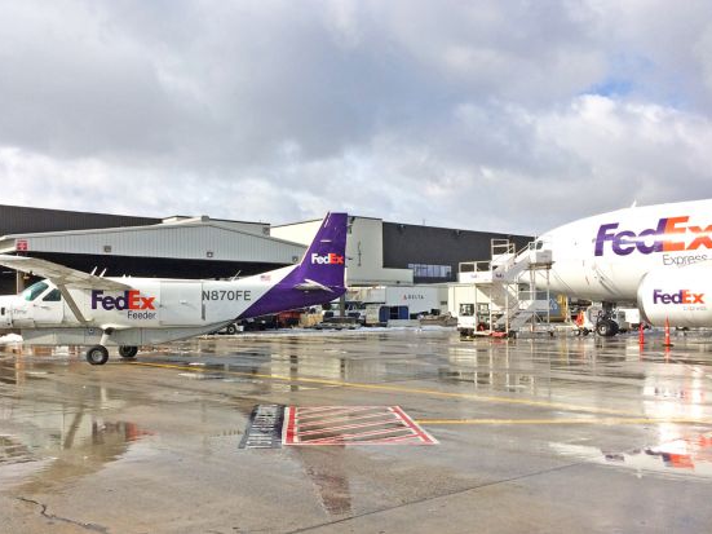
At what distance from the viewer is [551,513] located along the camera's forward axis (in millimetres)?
5719

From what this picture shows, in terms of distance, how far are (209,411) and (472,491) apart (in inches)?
244

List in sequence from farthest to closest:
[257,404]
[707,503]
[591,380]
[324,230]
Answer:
[324,230] > [591,380] > [257,404] > [707,503]

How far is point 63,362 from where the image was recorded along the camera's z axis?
22056 millimetres

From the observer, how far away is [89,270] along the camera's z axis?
60805 millimetres

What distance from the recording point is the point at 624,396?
12.9 m

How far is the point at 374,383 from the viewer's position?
15526 millimetres

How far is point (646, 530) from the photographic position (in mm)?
5262

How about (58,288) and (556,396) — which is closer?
(556,396)

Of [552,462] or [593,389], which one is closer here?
[552,462]

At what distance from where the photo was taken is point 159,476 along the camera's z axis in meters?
7.05

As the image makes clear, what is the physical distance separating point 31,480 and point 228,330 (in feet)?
131

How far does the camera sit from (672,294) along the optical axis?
20117 millimetres

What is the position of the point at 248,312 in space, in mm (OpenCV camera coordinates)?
(-3784, 1596, 23387)

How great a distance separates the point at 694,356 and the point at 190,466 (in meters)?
20.2

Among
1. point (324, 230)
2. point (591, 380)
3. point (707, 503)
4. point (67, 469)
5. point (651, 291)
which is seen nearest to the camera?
point (707, 503)

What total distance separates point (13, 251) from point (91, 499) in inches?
1648

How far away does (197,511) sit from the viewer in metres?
5.83

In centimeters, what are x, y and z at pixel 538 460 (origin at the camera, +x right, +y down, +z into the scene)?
(209, 222, 767)

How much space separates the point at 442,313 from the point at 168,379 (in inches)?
2273

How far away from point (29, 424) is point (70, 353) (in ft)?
57.3

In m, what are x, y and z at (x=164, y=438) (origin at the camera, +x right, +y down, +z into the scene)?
(-2.62, 2.36, 9.08)

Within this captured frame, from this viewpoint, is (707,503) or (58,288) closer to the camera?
(707,503)
